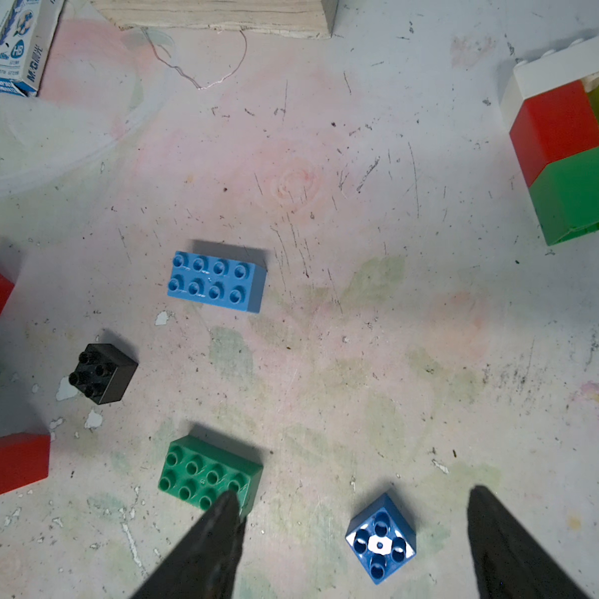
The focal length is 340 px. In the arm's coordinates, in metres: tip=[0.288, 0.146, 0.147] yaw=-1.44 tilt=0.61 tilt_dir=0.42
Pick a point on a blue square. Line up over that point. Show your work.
Blue square: at (380, 542)
Going straight down, the gripper lands at: (386, 415)
Error right in the picture ≈ -0.003 m
Error up in the picture ≈ -0.066 m
Picture right, in the arm's axes = (cos(yaw), sin(yaw)) = (cos(-1.44), sin(-1.44)) = (0.130, -0.991)
Picture up, in the arm's axes = (-sin(yaw), cos(yaw)) = (0.991, 0.130)
Move = error right · picture right + error up · picture up = -0.003 · (0.130, -0.991) + (-0.066) · (0.991, 0.130) = (-0.066, -0.006) m
New position = tip + move = (0.288, 0.146) + (-0.066, -0.006) = (0.222, 0.140) m
Distance to move = √((-0.066)² + (-0.006)²) = 0.066 m
Lined up already (within 0.02 m)? 0.066 ≥ 0.02, so no
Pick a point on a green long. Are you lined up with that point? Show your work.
Green long: at (209, 472)
Going straight down, the gripper lands at: (386, 415)
Error right in the picture ≈ -0.115 m
Error up in the picture ≈ -0.035 m
Picture right, in the arm's axes = (cos(yaw), sin(yaw)) = (cos(-1.44), sin(-1.44)) = (0.130, -0.991)
Picture up, in the arm's axes = (-sin(yaw), cos(yaw)) = (0.991, 0.130)
Move = error right · picture right + error up · picture up = -0.115 · (0.130, -0.991) + (-0.035) · (0.991, 0.130) = (-0.050, 0.109) m
New position = tip + move = (0.288, 0.146) + (-0.050, 0.109) = (0.238, 0.255) m
Distance to move = √((-0.050)² + 0.109²) = 0.120 m
Lined up (within 0.02 m)? 0.120 ≥ 0.02, so no
